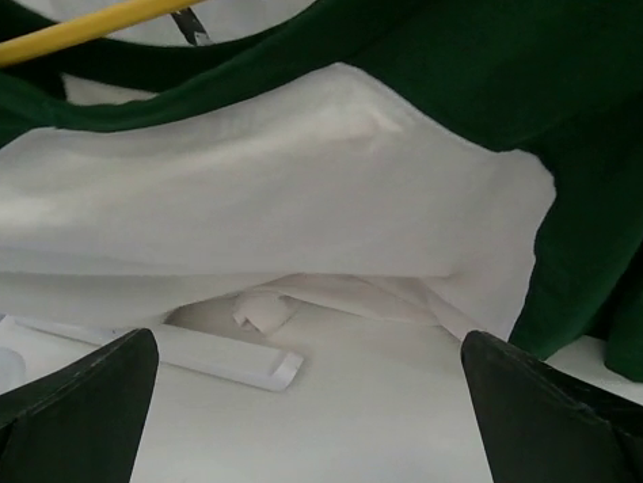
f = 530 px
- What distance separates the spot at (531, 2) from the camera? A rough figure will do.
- 18cm
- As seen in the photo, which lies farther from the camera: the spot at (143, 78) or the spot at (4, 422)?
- the spot at (143, 78)
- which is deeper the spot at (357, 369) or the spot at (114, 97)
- the spot at (357, 369)
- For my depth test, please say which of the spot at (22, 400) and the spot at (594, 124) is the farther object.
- the spot at (594, 124)
